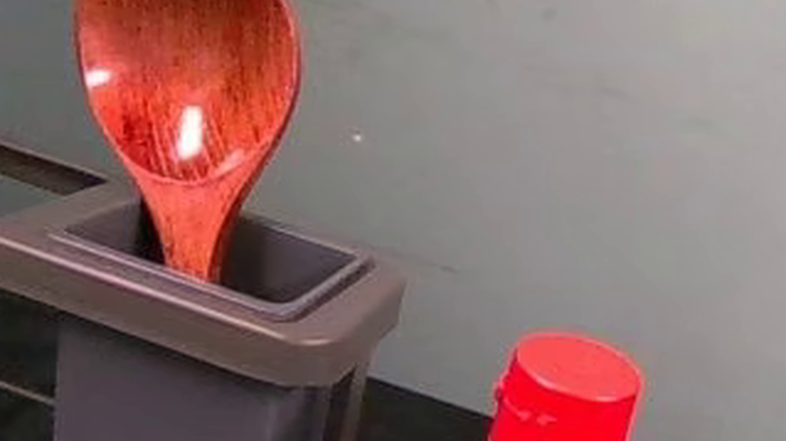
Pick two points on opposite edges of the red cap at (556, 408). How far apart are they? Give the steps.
Real span ≈ 2.9 cm
Edges: (495, 392), (628, 428)
Span in pixels = √((628 - 495)² + (428 - 392)²) = 138 px
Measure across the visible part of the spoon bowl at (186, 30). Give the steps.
Real span ≈ 5.5 cm
Edges: (105, 133), (298, 40)
Span in pixels = √((298 - 105)² + (133 - 40)²) = 214 px
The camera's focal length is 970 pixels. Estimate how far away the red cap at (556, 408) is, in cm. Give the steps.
Distance from the camera = focal length · real span / span in pixels = 970 · 2.9 / 138 = 20.4 cm
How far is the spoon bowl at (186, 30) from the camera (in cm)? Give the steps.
Distance from the camera = focal length · real span / span in pixels = 970 · 5.5 / 214 = 24.9 cm
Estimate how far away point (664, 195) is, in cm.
76.1
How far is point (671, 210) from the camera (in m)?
0.764
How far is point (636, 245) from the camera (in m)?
0.779
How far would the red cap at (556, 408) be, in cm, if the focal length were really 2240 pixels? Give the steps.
Distance from the camera = focal length · real span / span in pixels = 2240 · 2.9 / 138 = 47.1 cm
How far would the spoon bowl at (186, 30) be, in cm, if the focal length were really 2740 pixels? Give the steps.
Distance from the camera = focal length · real span / span in pixels = 2740 · 5.5 / 214 = 70.4 cm
